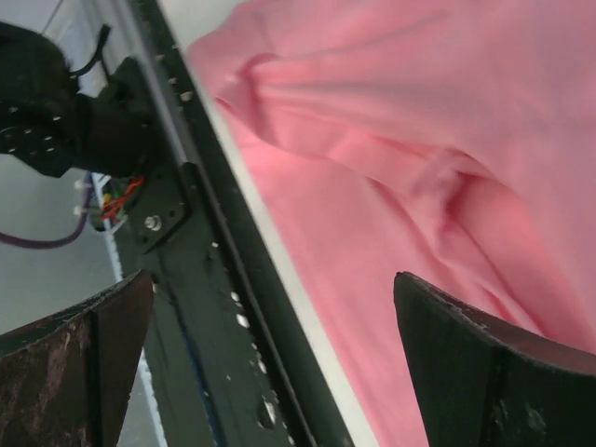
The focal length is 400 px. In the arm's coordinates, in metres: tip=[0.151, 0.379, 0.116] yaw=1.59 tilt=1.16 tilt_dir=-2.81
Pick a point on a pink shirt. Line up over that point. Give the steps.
Pink shirt: pixel (466, 141)
Going straight down, the gripper lands at: (377, 290)
Error right in the picture: about 0.055 m
Error up in the picture: about 0.075 m
Picture right, in the arm's axes = (cos(yaw), sin(yaw)) = (cos(1.59), sin(1.59)) = (-0.019, 1.000)
Picture up, in the arm's axes = (-sin(yaw), cos(yaw)) = (-1.000, -0.019)
Move = error right * picture right + error up * picture up = 0.055 * (-0.019, 1.000) + 0.075 * (-1.000, -0.019) = (-0.076, 0.054) m
Target = tip + move = (0.151, 0.379) + (-0.076, 0.054) = (0.075, 0.433) m
Length of the move = sqrt((-0.076)^2 + 0.054^2) = 0.093 m
Lined up to begin with (within 0.02 m)? 0.093 >= 0.02, so no
